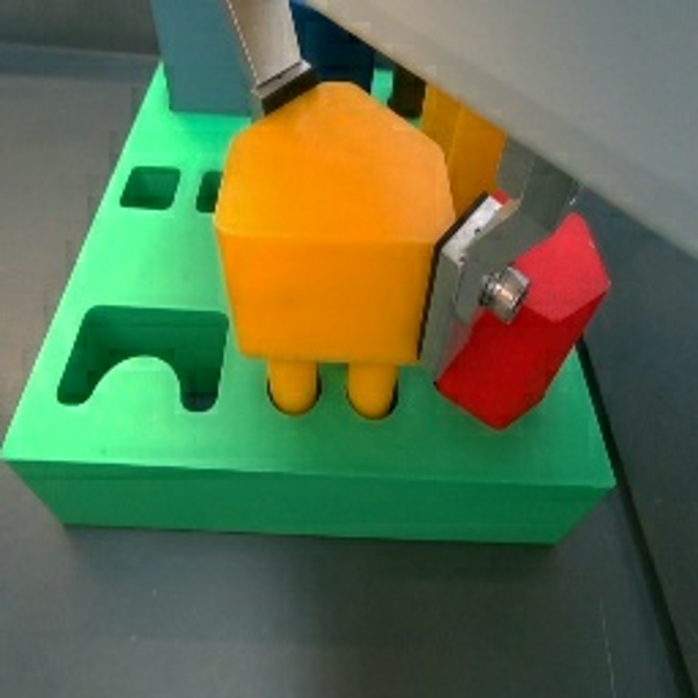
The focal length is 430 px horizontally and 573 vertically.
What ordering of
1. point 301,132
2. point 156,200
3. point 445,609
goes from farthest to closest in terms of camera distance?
point 156,200
point 445,609
point 301,132

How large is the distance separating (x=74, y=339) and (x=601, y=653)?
0.242 meters

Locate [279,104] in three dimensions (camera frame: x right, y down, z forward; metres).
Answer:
(-0.019, -0.058, 0.133)

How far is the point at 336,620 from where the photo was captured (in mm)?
178

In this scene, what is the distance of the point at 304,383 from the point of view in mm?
158

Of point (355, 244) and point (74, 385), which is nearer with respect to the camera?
point (355, 244)

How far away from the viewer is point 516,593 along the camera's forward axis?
7.40 inches

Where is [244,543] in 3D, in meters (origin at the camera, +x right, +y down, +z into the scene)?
(-0.043, 0.066, 0.190)

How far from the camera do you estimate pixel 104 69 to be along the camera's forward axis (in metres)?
0.372

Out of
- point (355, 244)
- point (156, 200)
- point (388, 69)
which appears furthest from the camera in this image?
point (388, 69)

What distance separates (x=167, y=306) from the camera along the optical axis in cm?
18.6

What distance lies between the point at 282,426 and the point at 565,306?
10.3 cm

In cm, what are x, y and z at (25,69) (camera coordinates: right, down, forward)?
(-27.1, -18.1, 36.3)

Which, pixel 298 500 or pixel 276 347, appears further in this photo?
pixel 298 500

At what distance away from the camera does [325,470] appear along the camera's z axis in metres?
0.156

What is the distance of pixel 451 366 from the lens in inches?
6.48

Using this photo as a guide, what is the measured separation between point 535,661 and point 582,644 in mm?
22

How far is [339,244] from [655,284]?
0.697ft

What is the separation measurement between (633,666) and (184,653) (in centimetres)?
18.6

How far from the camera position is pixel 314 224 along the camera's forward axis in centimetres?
10.7

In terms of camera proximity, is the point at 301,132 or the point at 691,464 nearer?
the point at 301,132

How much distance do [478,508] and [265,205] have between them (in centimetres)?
12.4

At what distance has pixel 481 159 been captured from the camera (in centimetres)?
18.9
